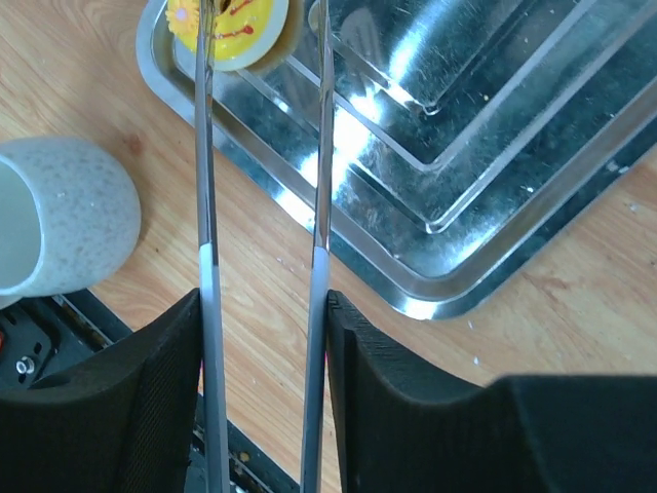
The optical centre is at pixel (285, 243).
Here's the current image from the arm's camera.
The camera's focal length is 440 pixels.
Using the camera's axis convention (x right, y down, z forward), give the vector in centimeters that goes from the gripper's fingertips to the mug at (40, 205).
-11.8, -3.9, 7.3

